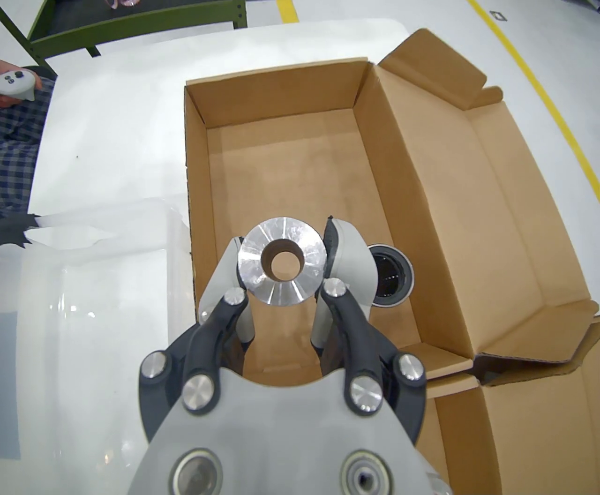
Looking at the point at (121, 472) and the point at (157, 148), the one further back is the point at (157, 148).
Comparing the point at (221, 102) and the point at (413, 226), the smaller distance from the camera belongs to the point at (413, 226).
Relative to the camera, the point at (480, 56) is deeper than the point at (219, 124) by 89.7 centimetres.
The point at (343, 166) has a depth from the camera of 28.0 centimetres.
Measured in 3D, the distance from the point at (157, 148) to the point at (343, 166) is 24.6 centimetres.
